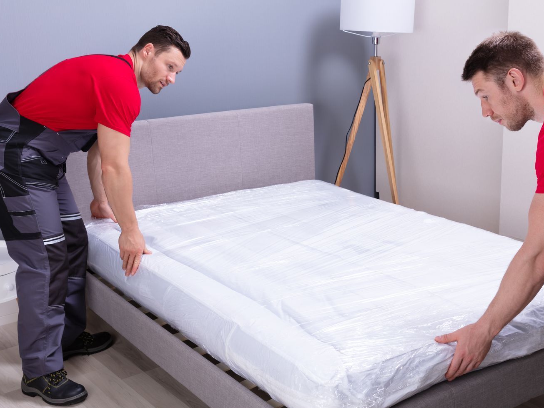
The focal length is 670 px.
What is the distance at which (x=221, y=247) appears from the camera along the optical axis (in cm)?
266

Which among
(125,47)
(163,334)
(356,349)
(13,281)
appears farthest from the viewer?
(125,47)

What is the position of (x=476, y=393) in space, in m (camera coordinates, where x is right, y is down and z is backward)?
(0.57, 0.53, -1.83)

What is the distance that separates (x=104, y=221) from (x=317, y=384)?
1625 millimetres

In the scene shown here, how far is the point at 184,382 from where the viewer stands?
2.19 meters

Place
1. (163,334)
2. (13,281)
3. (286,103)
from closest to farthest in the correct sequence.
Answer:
(163,334)
(13,281)
(286,103)

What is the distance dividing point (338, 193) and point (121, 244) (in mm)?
1303

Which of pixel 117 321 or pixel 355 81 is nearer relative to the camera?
pixel 117 321

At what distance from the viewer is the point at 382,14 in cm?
352

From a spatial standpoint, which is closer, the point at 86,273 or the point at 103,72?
the point at 103,72

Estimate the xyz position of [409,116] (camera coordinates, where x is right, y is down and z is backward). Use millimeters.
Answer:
(863, -550, -4141)

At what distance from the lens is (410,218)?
9.62ft

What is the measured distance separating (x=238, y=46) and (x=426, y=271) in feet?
6.29

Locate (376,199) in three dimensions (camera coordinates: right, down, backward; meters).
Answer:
(0.52, -0.02, -3.28)

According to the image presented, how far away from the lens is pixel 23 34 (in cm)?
307

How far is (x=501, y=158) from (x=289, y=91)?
4.22 feet

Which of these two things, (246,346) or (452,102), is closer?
(246,346)

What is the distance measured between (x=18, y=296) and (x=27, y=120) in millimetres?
622

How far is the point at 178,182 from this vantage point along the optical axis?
3404 mm

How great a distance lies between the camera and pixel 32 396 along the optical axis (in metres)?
2.50

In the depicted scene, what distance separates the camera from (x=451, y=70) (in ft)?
12.4

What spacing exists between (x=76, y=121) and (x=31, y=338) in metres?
0.78

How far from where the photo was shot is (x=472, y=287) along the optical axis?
7.02ft
